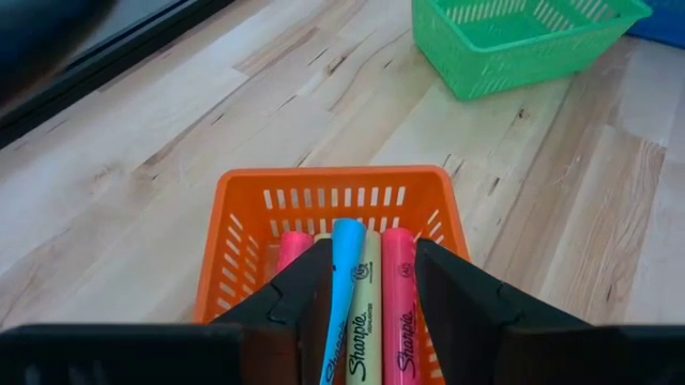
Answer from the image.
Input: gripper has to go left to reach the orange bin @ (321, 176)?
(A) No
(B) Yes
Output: B
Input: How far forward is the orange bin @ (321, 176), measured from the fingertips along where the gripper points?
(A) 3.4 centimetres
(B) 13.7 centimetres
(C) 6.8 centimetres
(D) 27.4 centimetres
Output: C
